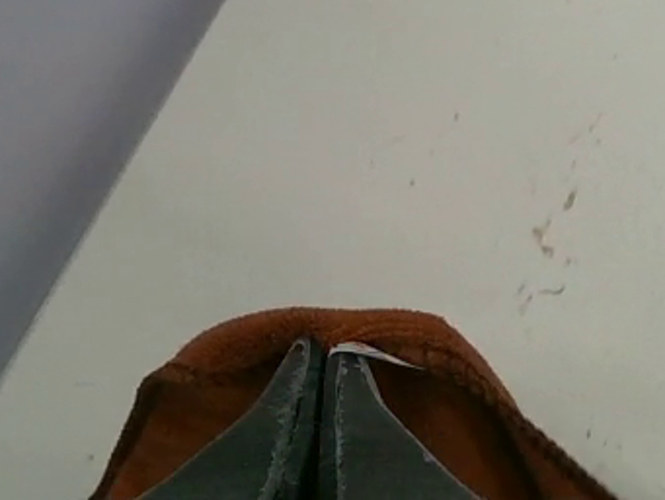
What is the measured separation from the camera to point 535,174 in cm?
51.5

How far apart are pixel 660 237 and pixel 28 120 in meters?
0.423

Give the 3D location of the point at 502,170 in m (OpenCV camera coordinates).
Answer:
(0.118, -0.055, 0.520)

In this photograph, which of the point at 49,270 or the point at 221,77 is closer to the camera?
the point at 49,270

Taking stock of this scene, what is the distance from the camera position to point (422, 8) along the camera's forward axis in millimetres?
589

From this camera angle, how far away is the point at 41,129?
1.726 feet

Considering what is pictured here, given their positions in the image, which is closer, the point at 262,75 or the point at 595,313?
the point at 595,313

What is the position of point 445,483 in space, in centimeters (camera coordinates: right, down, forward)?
(1.2, 2.5, 8.1)

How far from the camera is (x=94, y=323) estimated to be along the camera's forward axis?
1.691 feet

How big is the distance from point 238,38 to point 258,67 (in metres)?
0.035

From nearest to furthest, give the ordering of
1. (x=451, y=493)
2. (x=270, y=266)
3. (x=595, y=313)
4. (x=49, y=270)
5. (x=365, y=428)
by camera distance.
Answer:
(x=451, y=493) < (x=365, y=428) < (x=595, y=313) < (x=270, y=266) < (x=49, y=270)

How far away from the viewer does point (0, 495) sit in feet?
1.563

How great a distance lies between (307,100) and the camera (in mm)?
567

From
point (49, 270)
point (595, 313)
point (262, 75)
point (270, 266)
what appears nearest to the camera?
point (595, 313)

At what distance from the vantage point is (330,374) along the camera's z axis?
0.407 ft

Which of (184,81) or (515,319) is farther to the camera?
(184,81)

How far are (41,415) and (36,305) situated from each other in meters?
0.084

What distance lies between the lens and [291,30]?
59.8 cm

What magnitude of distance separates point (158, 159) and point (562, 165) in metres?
0.290

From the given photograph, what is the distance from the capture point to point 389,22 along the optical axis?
1.927ft

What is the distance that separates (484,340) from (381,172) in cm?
14.0

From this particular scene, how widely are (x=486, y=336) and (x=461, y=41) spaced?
0.234 m

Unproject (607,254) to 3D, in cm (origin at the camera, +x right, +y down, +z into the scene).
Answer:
(17.9, 0.3, 48.5)
